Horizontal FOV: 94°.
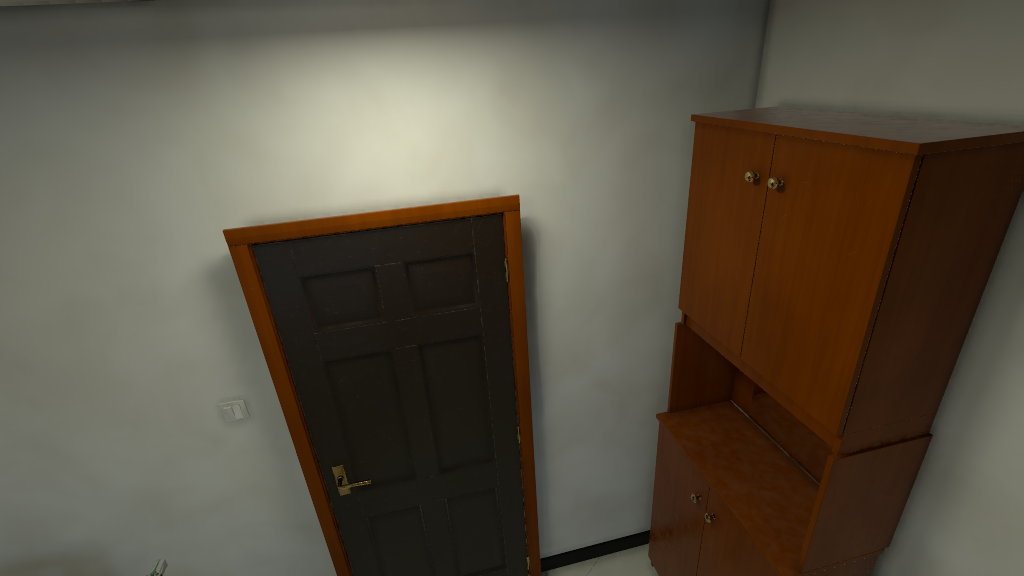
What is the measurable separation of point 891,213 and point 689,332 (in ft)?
3.340

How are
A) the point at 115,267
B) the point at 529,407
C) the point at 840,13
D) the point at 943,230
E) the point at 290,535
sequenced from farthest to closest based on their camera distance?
the point at 290,535 > the point at 529,407 > the point at 115,267 > the point at 840,13 > the point at 943,230

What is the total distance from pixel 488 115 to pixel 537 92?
17.9cm

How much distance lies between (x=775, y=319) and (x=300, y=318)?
57.94 inches

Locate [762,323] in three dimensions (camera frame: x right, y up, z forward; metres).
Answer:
(0.750, -0.106, 1.430)

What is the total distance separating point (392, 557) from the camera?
2.110 meters

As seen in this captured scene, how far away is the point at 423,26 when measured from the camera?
4.659 ft

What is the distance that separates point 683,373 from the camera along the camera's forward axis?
2035 mm

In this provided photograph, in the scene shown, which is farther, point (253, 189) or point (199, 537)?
point (199, 537)

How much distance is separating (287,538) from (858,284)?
2.293 meters

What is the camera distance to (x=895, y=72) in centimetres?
125.5

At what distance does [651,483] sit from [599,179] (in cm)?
162.8

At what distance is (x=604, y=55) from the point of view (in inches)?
61.80

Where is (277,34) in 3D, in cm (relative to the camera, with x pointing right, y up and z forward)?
(-66.1, 71.5, 134.7)

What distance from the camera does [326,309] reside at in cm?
159.0

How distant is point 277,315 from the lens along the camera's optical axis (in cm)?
155.7

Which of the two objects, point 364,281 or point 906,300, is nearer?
point 906,300

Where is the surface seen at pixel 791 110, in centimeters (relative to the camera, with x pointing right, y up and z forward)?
(89.0, 56.5, 152.0)

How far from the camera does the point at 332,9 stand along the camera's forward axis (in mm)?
1353

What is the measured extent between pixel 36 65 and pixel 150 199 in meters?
0.401

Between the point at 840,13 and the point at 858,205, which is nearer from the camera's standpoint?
the point at 858,205

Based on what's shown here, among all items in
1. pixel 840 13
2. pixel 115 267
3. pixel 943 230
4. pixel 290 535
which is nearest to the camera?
pixel 943 230

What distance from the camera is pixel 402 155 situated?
155.1cm
